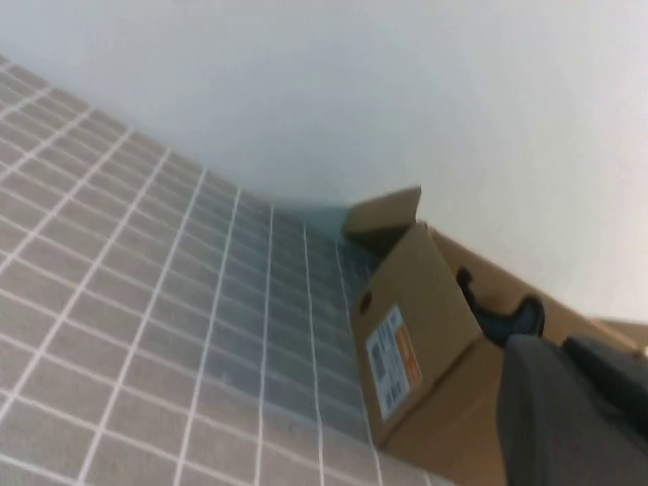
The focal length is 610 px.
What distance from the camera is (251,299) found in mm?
562

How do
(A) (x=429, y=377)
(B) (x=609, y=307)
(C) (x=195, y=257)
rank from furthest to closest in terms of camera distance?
(B) (x=609, y=307)
(C) (x=195, y=257)
(A) (x=429, y=377)

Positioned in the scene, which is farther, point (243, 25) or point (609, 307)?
point (609, 307)

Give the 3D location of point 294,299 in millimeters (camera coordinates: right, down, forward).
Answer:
(-27, 42, 610)

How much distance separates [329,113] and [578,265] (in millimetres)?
414

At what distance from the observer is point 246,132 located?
0.76 metres

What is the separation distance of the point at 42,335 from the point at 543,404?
0.36 metres

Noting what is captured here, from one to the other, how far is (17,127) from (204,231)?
0.20 meters

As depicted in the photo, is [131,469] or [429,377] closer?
[131,469]

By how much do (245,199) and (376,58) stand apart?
23.1 cm

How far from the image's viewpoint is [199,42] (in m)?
0.71

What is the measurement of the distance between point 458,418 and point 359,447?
0.256 feet

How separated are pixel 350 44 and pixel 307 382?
41.2 cm

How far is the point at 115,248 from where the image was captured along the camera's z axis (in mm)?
506

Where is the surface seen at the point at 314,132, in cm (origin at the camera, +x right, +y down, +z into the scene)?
(-0.8, -15.5, 76.4)

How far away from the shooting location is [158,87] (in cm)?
73.1

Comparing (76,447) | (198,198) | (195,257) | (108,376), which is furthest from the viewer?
(198,198)

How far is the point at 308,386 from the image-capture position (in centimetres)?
49.2

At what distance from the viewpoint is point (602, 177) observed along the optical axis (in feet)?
2.63

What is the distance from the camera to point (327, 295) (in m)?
0.66

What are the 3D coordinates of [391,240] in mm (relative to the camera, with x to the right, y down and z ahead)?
(83, -19, 719)

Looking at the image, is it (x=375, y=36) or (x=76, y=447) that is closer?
(x=76, y=447)

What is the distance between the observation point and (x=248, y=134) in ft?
2.50
